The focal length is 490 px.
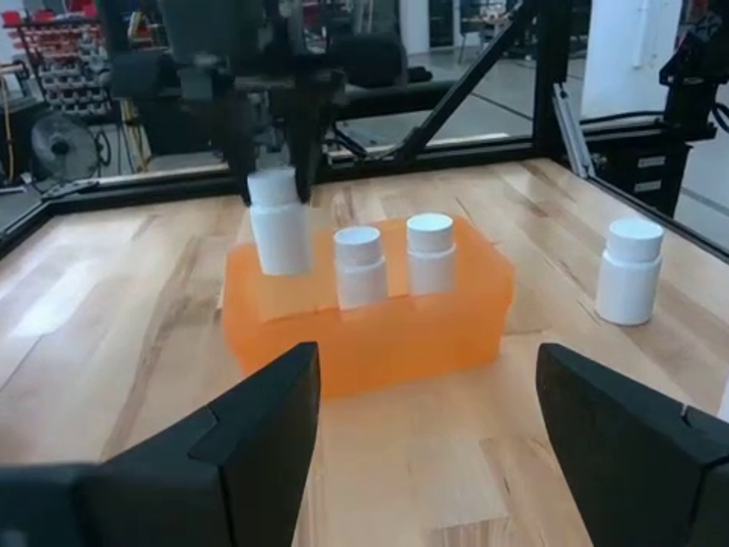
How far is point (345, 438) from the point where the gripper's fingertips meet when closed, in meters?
0.206

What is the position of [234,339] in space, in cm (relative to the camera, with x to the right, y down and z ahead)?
(-7.6, 3.9, 29.3)

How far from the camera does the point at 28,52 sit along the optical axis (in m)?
3.391

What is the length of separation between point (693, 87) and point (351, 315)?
38.78 inches

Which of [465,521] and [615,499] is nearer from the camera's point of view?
[615,499]

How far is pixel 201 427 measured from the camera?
2.68 inches

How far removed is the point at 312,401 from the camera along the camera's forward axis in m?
0.095

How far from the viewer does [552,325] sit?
378 millimetres

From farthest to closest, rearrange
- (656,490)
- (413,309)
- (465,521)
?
(413,309) > (465,521) > (656,490)

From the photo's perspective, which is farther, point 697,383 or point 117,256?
point 117,256

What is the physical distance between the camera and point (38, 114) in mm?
3285

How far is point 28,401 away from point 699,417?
16.15 inches

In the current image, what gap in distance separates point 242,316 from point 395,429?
12.9 cm

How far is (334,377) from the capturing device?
0.315 metres

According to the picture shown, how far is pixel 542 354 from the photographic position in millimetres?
102

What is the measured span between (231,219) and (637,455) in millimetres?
621

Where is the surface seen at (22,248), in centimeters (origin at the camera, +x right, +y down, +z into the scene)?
(-42.8, -3.1, 62.9)

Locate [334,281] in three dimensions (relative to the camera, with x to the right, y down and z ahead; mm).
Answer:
(-24, 7, 410)

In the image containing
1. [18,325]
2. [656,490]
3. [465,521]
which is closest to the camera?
[656,490]

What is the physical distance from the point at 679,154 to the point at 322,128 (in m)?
0.953

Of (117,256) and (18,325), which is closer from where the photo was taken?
(18,325)

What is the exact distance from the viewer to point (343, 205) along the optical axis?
25.85 inches

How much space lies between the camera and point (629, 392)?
77mm

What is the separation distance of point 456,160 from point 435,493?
599 mm

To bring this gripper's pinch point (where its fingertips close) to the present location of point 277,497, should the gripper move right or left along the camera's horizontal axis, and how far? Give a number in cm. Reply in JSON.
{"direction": "left", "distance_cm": 2.9}

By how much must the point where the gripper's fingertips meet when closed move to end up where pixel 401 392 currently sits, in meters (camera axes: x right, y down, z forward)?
(0.010, 0.059, 0.217)

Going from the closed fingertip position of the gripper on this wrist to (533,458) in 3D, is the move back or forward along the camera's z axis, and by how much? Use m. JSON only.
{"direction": "forward", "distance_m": 0.165}
